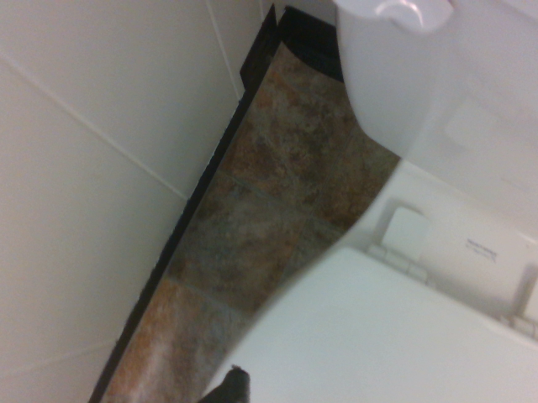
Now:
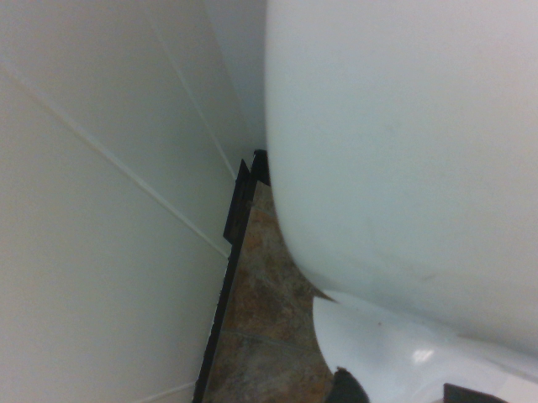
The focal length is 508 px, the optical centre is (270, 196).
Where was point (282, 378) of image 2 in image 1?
[261, 223]
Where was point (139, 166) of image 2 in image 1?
out of view
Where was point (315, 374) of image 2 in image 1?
[291, 227]
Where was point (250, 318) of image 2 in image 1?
[246, 168]
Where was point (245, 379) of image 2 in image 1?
[228, 217]
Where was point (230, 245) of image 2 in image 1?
[244, 89]
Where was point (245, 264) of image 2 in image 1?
[253, 121]
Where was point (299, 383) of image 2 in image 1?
[275, 231]
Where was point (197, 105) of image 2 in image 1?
out of view
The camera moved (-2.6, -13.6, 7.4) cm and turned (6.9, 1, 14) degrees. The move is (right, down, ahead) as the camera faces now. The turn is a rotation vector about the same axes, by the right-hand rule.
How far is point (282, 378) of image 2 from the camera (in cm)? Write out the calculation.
In image 1: (261, 223)
Lens distortion: small
Without the rotation = (261, 223) rotated by (-6.9, -1, -14) degrees = (266, 287)
Parallax in y = 287 - 378 = -91 px
Pixels from centre = 287 - 196 = 91 px
Depth = (focal length × move down - pixels from centre × move ahead) / parallax = (508 × (-13.6) - 91 × 7.4) / (-91) = (-6908.8 - 673.4) / (-91) = -7582.2 / (-91) = 83.3 cm
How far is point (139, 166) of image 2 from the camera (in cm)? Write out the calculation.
In image 1: out of view, so can't triangulate
Depth ≈ 48.1 cm
